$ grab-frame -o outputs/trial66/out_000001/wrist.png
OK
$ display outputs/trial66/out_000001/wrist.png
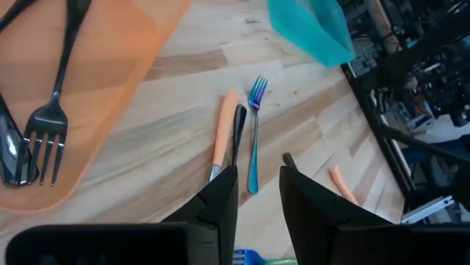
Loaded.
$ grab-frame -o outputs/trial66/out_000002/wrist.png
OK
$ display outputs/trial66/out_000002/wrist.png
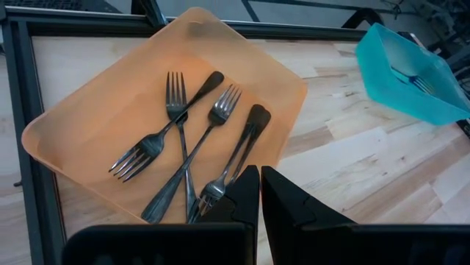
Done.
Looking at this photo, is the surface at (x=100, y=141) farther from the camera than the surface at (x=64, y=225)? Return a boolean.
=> true
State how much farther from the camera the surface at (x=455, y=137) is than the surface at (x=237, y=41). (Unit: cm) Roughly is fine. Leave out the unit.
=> 26
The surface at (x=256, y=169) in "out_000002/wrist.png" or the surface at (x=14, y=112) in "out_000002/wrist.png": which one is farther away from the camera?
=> surface at (x=14, y=112) in "out_000002/wrist.png"
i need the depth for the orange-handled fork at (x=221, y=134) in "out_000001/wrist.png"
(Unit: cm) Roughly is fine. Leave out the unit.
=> 30
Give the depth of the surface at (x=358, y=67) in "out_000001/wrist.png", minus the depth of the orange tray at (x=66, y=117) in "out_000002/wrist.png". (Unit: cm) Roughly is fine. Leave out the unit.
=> 52
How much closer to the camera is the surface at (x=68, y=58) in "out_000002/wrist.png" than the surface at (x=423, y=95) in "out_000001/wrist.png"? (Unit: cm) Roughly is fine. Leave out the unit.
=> 182
